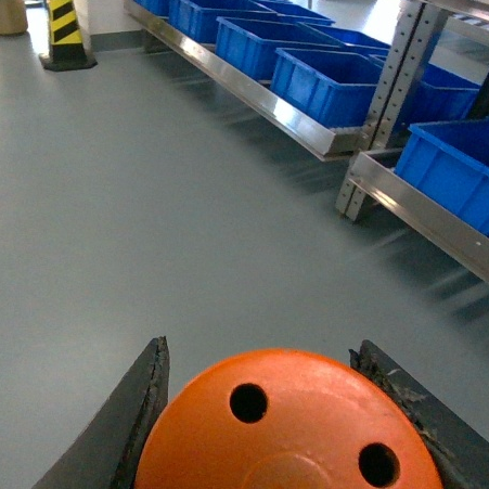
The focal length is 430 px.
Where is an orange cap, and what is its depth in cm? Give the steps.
Position in the image: (293, 429)
Endpoints: (158, 419), (408, 419)
Size in pixels = 408 - 158 = 250 px
True size ≈ 3.9 cm
Distance from the camera = focal length * true size / size in pixels = 430 * 3.9 / 250 = 6.7 cm
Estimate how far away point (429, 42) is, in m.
1.27
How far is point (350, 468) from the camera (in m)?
0.06
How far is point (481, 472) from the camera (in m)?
0.06
